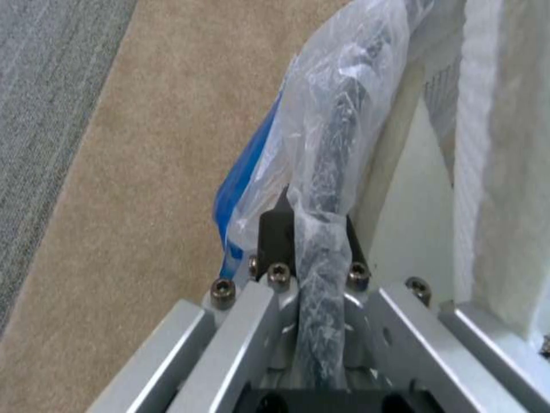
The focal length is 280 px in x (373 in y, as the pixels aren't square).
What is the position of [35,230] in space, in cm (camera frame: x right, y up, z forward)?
(-34.8, -2.3, 39.9)

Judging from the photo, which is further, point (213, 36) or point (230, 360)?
point (213, 36)

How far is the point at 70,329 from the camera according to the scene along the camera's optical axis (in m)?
0.355

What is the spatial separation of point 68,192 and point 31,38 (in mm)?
291

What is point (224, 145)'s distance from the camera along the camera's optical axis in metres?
0.476

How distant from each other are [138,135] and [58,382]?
11.20 inches

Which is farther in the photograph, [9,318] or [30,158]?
[30,158]

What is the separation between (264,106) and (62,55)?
0.389 metres

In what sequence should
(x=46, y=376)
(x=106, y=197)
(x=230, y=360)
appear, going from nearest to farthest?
(x=230, y=360)
(x=46, y=376)
(x=106, y=197)

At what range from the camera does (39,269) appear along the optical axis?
0.377 metres

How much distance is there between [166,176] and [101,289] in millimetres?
152

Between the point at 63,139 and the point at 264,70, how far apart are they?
0.359m

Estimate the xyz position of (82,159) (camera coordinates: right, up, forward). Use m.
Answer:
(-0.311, 0.060, 0.442)

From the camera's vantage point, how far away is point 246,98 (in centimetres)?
51.6

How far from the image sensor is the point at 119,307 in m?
0.370

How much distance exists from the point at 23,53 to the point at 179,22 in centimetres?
28.6

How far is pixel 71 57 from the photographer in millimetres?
520

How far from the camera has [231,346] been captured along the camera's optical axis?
0.071m

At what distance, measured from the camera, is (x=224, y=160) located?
46.5 cm

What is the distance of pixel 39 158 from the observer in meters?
0.441

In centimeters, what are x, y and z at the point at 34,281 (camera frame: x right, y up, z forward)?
(-32.6, -7.3, 37.1)

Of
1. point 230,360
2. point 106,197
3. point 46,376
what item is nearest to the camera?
point 230,360
